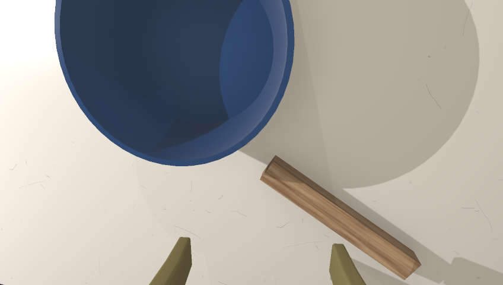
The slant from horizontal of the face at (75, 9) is 80 degrees.
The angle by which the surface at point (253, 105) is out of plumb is 19 degrees.
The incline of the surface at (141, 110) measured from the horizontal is 74 degrees.
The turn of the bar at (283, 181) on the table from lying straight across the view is 34 degrees.
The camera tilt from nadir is 18 degrees.
